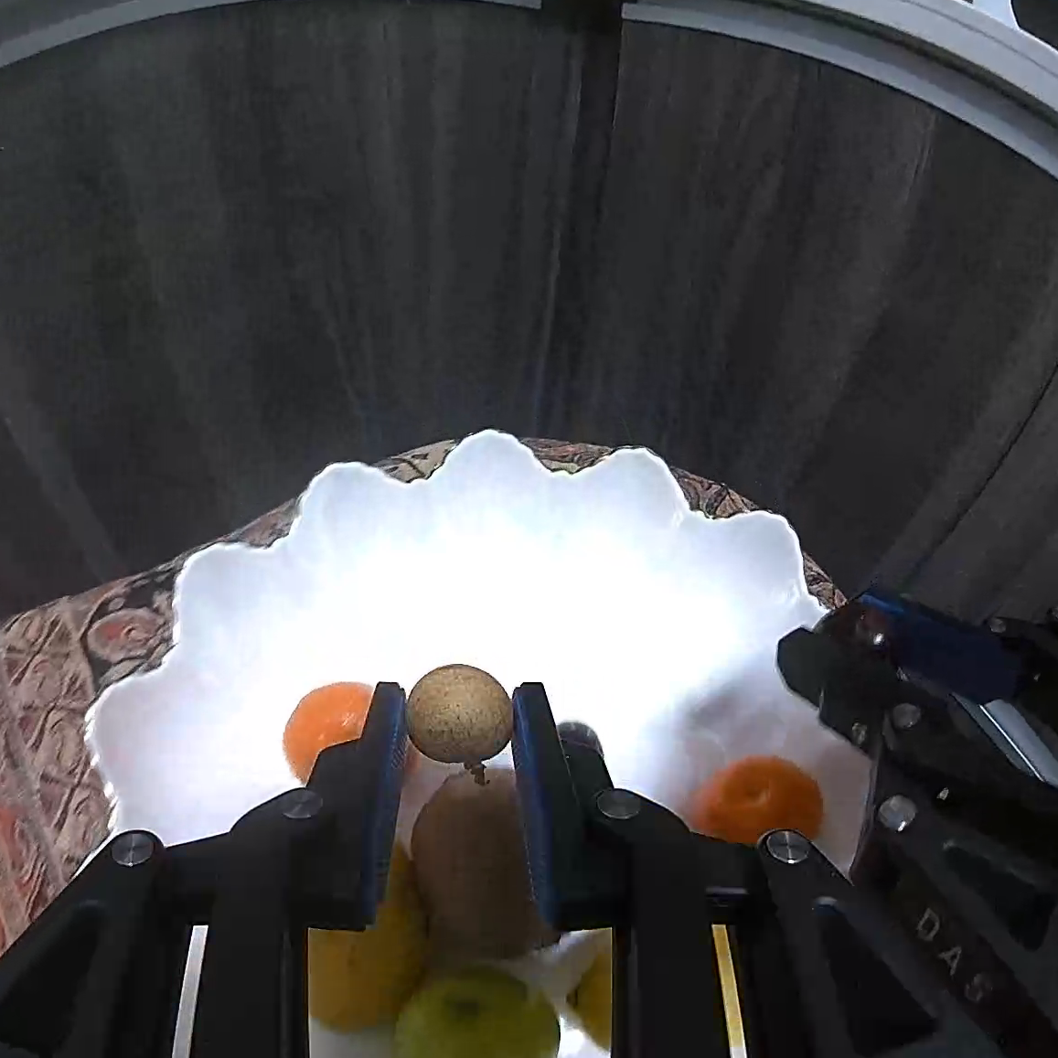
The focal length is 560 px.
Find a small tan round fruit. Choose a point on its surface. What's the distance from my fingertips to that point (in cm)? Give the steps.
Where the fingertips would meet: pixel (457, 703), depth ≈ 13.1 cm
Small tan round fruit: pixel (459, 713), depth ≈ 11.1 cm
Forward = object depth − fingertip depth = 11.1 − 13.1 = -2.0 cm
Right of the fingertips ≈ 0.0 cm
Down from the fingertips ≈ -0.3 cm
Distance = √(forward² + right² + down²) = √((-2.0)² + 0.0² + (-0.3)²) = 2.0 cm
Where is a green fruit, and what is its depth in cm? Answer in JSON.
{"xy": [474, 1041], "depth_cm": 10.7}
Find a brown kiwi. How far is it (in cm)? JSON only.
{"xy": [469, 860], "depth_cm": 14.0}
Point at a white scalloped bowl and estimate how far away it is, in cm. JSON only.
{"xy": [491, 575], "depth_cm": 23.2}
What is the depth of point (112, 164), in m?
0.19
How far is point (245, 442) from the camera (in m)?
0.37
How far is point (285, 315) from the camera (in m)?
0.33
